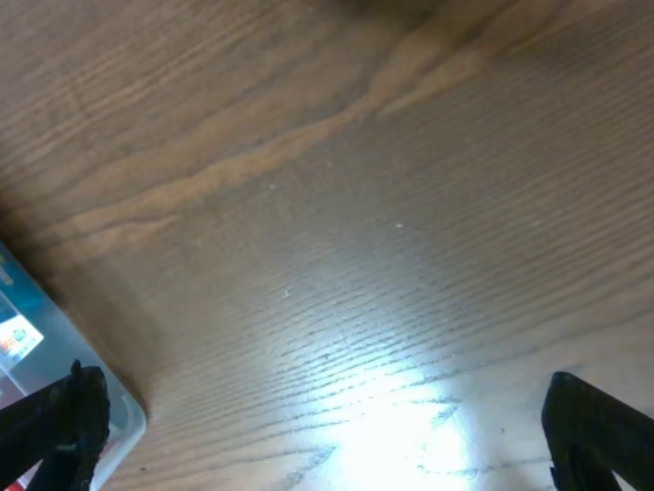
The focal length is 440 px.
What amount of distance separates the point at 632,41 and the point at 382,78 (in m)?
0.131

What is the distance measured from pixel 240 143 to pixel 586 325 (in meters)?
0.232

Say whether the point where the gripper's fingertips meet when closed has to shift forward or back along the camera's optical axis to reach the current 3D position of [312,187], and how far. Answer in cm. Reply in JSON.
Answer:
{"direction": "forward", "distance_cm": 17.3}

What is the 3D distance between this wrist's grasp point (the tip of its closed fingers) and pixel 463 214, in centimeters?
18.9

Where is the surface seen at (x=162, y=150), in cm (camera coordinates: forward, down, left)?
(27.8, -6.0, 10.4)

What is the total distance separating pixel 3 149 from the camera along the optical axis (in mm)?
294

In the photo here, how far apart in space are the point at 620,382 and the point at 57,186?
37.6 cm

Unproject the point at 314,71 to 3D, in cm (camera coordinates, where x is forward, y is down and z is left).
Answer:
(25.6, -10.1, 0.8)

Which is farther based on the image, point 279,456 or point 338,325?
point 279,456

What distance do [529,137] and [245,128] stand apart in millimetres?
163

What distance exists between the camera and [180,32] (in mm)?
263

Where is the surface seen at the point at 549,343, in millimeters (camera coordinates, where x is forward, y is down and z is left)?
(263, 58, -133)

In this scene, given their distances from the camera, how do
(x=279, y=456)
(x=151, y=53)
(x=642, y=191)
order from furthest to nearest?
(x=279, y=456)
(x=151, y=53)
(x=642, y=191)

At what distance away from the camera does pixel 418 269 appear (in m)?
0.267

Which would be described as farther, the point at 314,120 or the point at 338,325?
the point at 338,325

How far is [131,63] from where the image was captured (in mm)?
271

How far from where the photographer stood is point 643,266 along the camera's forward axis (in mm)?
248

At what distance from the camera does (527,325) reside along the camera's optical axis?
26.3 cm

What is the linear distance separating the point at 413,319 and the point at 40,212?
26.0 centimetres

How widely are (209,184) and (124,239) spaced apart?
71 millimetres

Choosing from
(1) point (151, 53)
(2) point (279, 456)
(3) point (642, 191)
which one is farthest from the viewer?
(2) point (279, 456)

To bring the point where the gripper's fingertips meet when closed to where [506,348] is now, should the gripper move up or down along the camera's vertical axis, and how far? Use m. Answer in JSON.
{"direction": "down", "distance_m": 0.028}

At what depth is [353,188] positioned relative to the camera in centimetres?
26.4

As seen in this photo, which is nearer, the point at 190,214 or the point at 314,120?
the point at 314,120

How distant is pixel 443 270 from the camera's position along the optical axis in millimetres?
265

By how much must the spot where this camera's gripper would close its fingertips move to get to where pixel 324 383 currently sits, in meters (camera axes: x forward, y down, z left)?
(0.195, 0.056, 0.001)

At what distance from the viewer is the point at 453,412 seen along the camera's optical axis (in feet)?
0.920
